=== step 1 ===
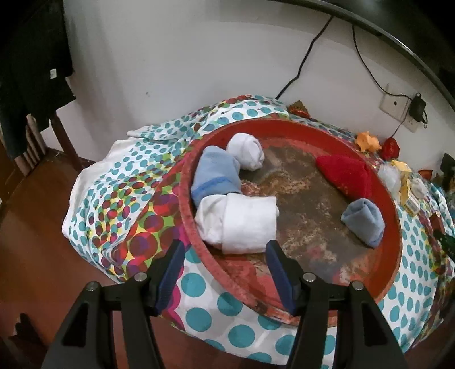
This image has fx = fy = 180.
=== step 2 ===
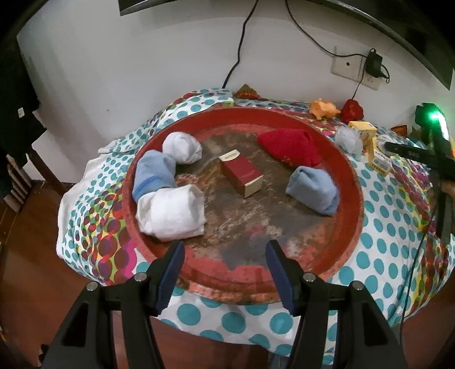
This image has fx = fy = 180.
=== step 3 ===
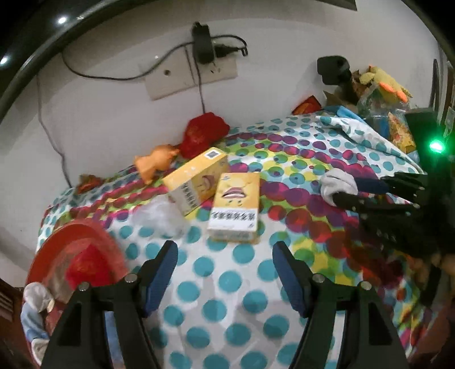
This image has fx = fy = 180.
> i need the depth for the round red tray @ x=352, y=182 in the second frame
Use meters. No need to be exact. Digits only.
0.19
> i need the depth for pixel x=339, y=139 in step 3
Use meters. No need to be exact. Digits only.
0.27
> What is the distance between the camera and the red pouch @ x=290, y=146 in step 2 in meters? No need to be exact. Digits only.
0.23
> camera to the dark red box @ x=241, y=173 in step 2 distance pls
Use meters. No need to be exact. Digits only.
0.21
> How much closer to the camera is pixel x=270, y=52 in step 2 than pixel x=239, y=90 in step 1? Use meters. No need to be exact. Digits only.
0.11
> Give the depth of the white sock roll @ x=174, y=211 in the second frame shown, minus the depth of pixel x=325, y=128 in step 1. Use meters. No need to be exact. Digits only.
-0.21
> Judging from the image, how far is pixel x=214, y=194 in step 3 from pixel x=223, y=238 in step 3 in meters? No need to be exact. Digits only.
0.08
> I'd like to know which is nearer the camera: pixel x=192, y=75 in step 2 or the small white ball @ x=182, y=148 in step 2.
small white ball @ x=182, y=148 in step 2
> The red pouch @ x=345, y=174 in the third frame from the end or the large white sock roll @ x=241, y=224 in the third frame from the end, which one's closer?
large white sock roll
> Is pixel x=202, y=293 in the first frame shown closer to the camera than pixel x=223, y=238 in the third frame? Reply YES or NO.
YES.
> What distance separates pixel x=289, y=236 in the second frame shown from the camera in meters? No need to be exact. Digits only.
0.19
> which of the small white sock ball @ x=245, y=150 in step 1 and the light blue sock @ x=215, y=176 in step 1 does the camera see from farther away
small white sock ball
